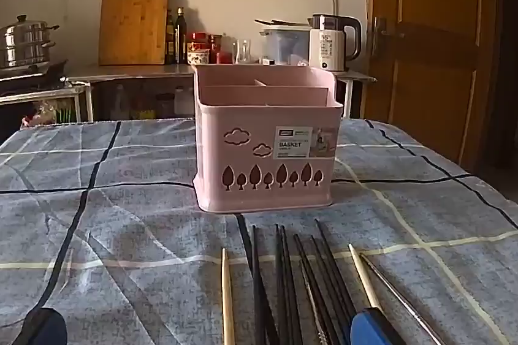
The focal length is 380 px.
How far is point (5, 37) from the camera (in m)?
1.272
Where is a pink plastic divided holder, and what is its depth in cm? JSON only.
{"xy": [267, 121], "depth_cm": 35.5}
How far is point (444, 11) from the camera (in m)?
1.321
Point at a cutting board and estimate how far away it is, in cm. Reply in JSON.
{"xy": [134, 2], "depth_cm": 152.2}
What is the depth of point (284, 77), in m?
0.427
